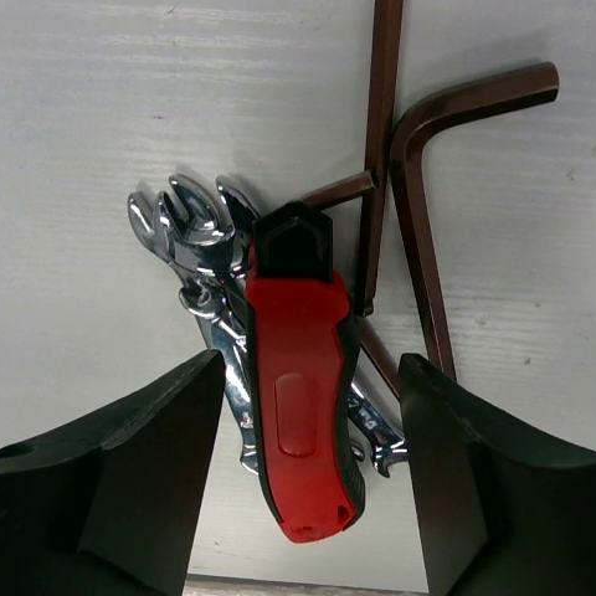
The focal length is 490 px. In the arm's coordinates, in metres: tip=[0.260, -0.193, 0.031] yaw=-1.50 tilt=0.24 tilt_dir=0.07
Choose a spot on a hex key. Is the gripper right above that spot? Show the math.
Hex key: pixel (519, 90)
Spot straight below the gripper: (309, 360)
Error right in the image ≈ 0.049 m
Error up in the image ≈ 0.077 m
Image right, in the arm's axes = (cos(yaw), sin(yaw)) = (cos(-1.50), sin(-1.50)) = (0.071, -0.997)
Image up, in the arm's axes = (-sin(yaw), cos(yaw)) = (0.997, 0.071)
Move = error right × image right + error up × image up = 0.049 × (0.071, -0.997) + 0.077 × (0.997, 0.071) = (0.080, -0.043) m
Goal = tip + move = (0.260, -0.193) + (0.080, -0.043) = (0.340, -0.236) m
Distance to move = √(0.080² + (-0.043)²) = 0.091 m
Lined up (within 0.02 m)? 0.091 ≥ 0.02, so no
